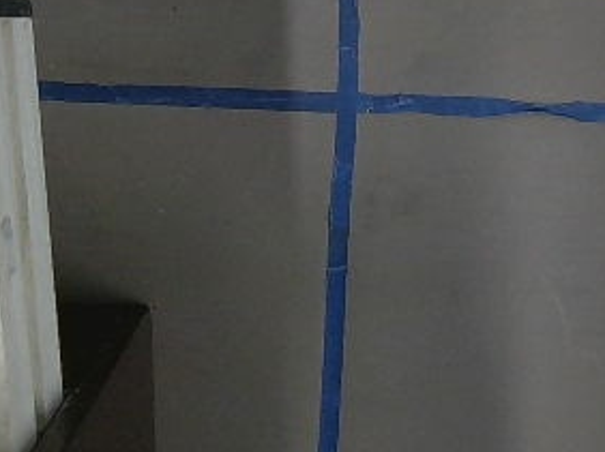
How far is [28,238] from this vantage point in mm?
341

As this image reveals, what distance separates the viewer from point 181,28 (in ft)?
1.577

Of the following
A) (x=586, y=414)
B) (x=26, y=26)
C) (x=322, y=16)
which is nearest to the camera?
(x=26, y=26)

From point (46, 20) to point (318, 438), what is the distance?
255 millimetres

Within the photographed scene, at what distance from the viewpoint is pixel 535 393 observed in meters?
0.520

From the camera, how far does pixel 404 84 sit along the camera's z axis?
485mm

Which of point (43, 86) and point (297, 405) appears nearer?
point (43, 86)

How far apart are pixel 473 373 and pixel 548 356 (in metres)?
0.038

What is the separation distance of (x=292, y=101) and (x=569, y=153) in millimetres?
137

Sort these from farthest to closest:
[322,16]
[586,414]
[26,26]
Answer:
[586,414], [322,16], [26,26]

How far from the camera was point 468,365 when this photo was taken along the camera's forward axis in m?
0.518

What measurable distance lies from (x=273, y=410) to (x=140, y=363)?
80 millimetres

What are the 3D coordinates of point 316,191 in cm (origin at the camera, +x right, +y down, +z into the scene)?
(0.7, -1.7, 49.8)

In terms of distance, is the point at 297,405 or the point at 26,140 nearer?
the point at 26,140

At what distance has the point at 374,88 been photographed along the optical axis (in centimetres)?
48.6

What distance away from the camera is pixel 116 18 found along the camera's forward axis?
48.0 centimetres

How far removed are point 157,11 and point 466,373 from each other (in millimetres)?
239

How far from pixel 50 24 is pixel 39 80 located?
1.12 inches

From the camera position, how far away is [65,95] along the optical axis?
19.29 inches

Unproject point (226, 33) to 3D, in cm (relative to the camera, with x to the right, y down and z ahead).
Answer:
(-3.7, -9.4, 48.1)

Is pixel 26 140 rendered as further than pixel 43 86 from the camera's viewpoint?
No

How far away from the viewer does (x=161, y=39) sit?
1.582 ft

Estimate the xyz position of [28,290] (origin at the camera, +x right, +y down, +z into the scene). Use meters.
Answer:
(-0.094, 0.022, 0.344)
